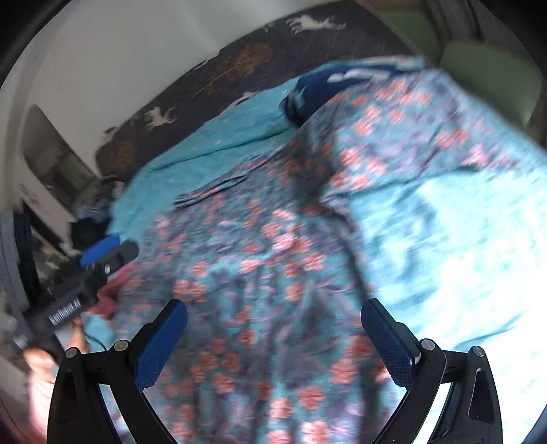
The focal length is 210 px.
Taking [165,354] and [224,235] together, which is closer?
[165,354]

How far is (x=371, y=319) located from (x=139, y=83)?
5.041 ft

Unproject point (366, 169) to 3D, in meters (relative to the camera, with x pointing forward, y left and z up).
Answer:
(0.167, -0.080, 0.062)

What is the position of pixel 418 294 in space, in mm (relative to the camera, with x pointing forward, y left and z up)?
(119, -100, -38)

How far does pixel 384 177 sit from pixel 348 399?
17.8cm

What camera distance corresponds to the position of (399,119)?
0.159 m

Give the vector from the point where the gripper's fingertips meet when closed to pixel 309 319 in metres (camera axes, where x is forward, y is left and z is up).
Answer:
(0.016, -0.024, -0.021)

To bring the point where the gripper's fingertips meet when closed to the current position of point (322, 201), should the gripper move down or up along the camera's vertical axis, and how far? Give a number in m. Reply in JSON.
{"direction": "up", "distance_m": 0.072}

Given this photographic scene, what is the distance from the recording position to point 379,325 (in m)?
0.086

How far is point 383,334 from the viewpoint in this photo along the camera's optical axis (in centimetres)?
8.1

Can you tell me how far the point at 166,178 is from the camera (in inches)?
30.82

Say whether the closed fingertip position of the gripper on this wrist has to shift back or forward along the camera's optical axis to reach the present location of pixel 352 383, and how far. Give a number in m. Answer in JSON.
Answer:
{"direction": "back", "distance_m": 0.027}

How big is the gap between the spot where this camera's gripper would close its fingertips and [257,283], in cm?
6.2

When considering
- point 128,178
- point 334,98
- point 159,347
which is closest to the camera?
point 159,347

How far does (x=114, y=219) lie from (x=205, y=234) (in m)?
1.008

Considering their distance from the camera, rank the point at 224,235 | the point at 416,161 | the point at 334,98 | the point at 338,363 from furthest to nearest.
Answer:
1. the point at 224,235
2. the point at 334,98
3. the point at 416,161
4. the point at 338,363

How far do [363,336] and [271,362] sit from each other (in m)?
0.068

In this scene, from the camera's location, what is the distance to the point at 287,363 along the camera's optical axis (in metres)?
0.131

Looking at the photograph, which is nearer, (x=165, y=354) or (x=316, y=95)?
(x=165, y=354)

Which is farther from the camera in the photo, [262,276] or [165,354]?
[262,276]

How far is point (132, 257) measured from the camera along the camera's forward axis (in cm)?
16.5

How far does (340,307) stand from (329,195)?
9.9 centimetres

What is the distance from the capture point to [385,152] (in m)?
0.167

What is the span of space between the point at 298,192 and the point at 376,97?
0.144 m

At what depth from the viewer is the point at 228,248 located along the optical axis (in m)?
0.244

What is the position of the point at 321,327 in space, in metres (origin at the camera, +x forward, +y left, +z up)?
(0.137, -0.032, -0.061)

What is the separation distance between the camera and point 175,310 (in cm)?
9.7
